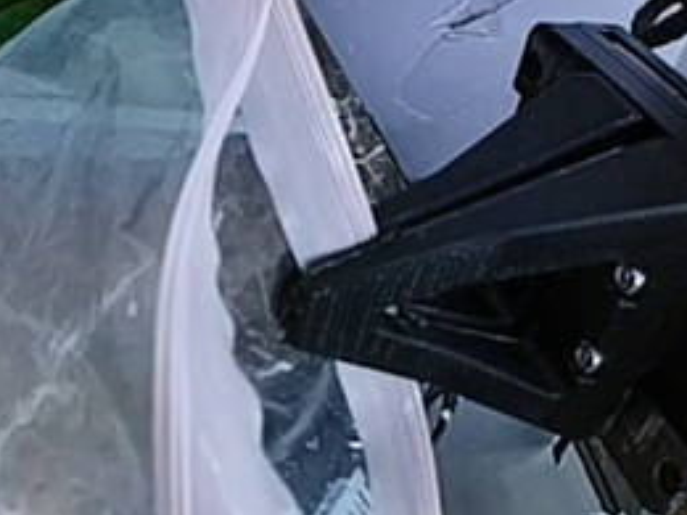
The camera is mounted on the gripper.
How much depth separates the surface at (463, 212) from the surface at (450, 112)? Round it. 68 centimeters
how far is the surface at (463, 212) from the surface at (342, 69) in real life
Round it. 72 centimeters
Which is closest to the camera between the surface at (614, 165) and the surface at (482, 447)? the surface at (614, 165)
